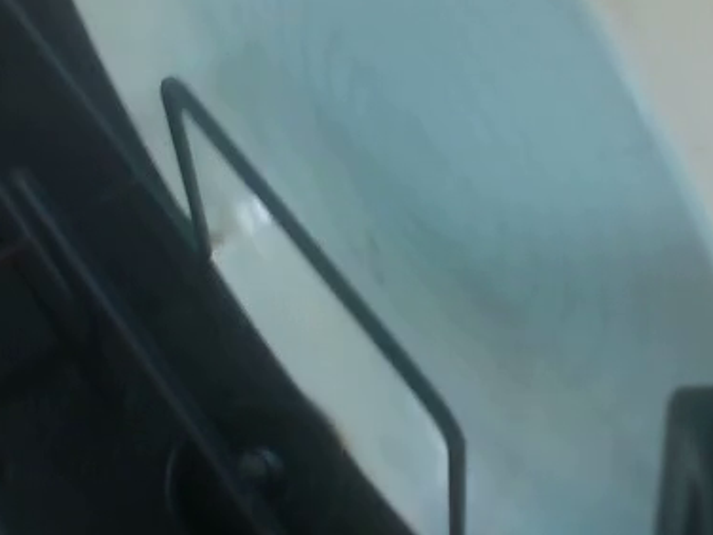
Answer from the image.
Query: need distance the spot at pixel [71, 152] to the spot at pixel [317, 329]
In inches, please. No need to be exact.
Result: 4 in
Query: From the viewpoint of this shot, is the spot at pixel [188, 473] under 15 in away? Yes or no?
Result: yes
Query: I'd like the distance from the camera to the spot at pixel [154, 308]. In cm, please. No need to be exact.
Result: 28 cm
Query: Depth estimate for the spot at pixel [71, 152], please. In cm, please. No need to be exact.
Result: 30 cm
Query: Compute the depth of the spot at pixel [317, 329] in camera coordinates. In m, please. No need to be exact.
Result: 0.26 m
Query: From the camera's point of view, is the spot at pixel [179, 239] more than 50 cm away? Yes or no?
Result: no
